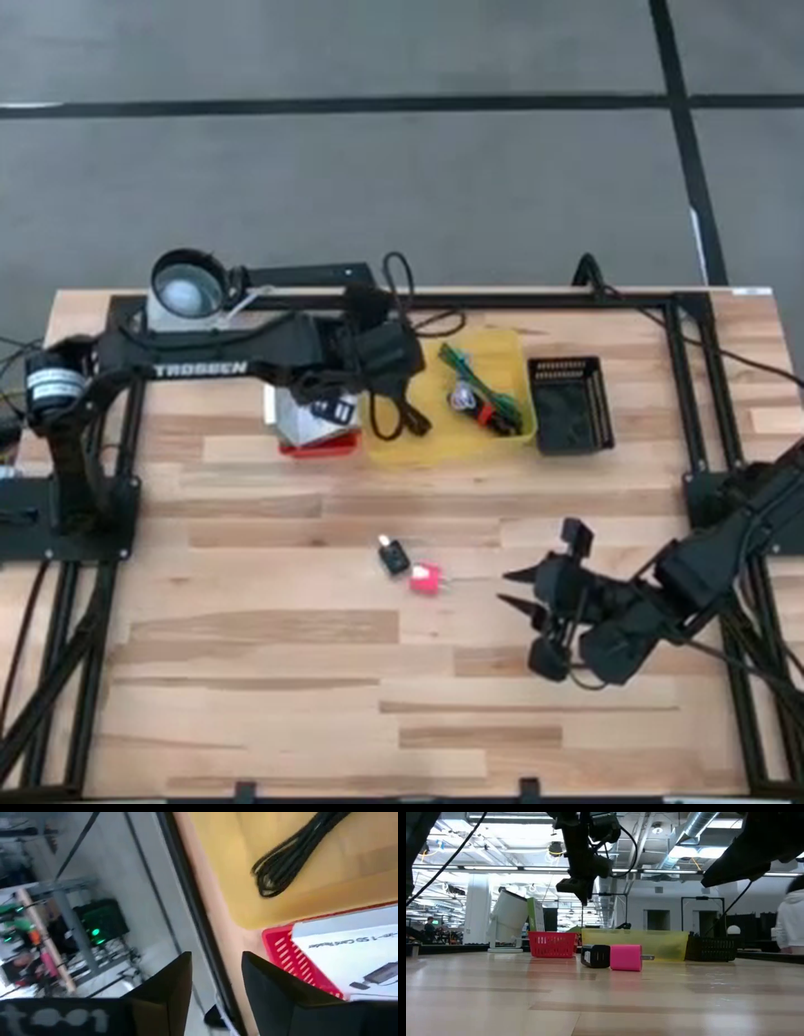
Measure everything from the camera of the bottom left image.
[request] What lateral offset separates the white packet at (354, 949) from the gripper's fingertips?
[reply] 9.9 centimetres to the right
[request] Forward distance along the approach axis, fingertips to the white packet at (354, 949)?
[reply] 3.1 centimetres
